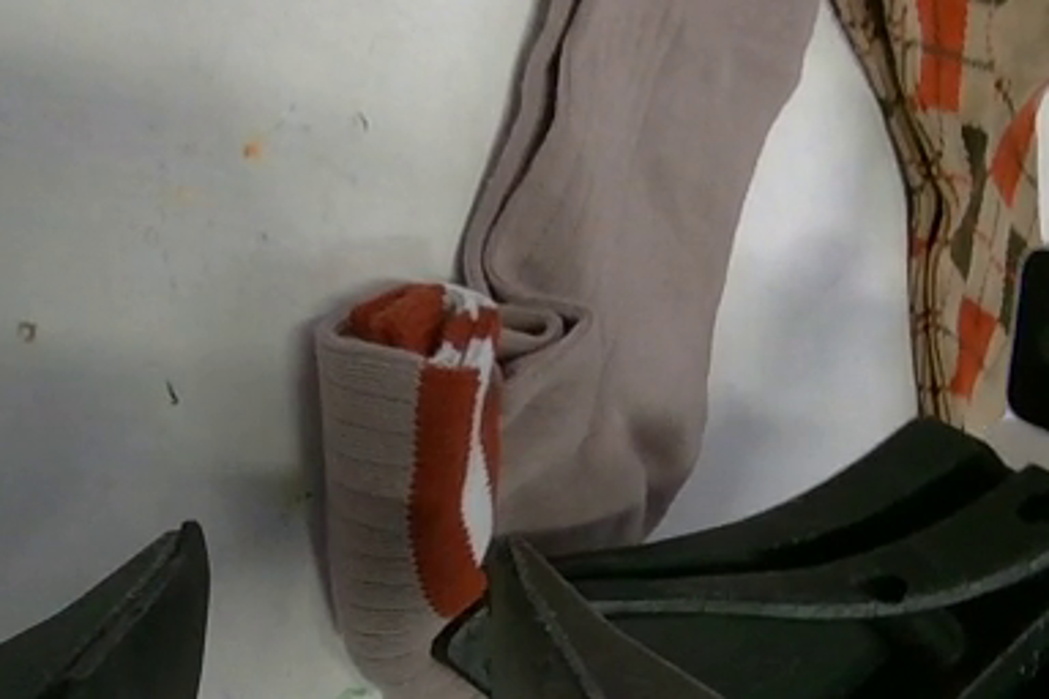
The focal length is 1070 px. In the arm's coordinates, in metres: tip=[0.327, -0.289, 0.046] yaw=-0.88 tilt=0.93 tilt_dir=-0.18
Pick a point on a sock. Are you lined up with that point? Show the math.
Sock: pixel (968, 9)
Going straight down, the gripper lands at: (203, 492)
Error right in the picture ≈ 0.246 m
Error up in the picture ≈ 0.082 m
Picture right, in the arm's axes = (cos(yaw), sin(yaw)) = (cos(-0.88), sin(-0.88)) = (0.637, -0.771)
Picture up, in the arm's axes = (-sin(yaw), cos(yaw)) = (0.771, 0.637)
Move = error right × picture right + error up × picture up = 0.246 × (0.637, -0.771) + 0.082 × (0.771, 0.637) = (0.220, -0.137) m
Goal = tip + move = (0.327, -0.289) + (0.220, -0.137) = (0.547, -0.426) m
Distance to move = √(0.220² + (-0.137)²) = 0.259 m
Lined up (within 0.02 m)? 0.259 ≥ 0.02, so no
